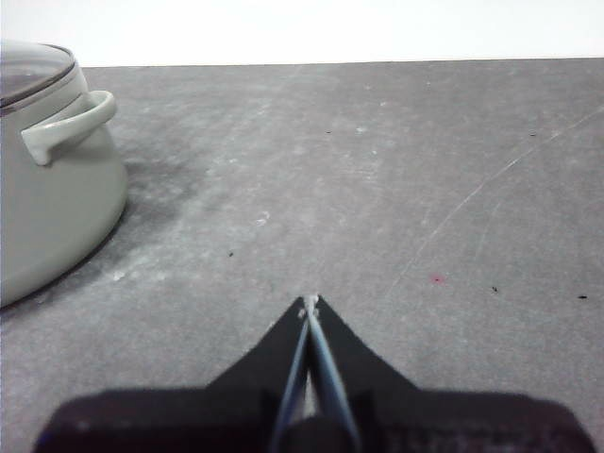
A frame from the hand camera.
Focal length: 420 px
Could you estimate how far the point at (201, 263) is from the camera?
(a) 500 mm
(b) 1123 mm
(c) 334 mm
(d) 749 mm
c
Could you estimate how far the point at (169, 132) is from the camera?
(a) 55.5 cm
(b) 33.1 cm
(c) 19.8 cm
a
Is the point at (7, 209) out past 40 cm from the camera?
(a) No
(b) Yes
a
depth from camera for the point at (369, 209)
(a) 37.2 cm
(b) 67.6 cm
a
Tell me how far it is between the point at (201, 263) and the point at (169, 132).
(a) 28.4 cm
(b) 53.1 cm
a
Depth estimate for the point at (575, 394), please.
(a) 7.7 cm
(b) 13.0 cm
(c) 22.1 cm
c
